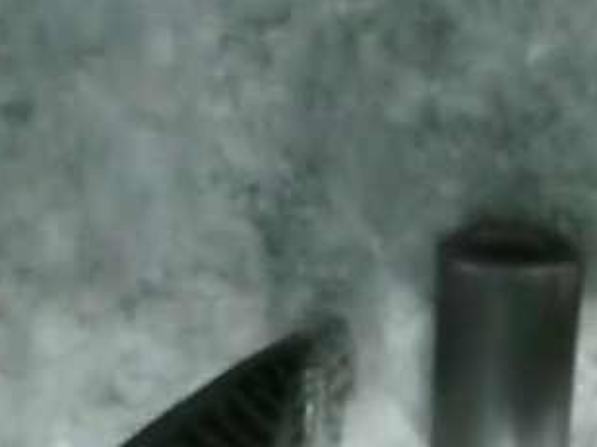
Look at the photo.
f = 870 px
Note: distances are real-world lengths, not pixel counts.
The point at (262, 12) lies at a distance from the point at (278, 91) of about 0.9 centimetres.
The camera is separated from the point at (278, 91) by 9.8 centimetres.
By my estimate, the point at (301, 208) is 10.3 centimetres from the camera.
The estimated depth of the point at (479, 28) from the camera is 9.3 centimetres.
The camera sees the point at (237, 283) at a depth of 10.7 centimetres.
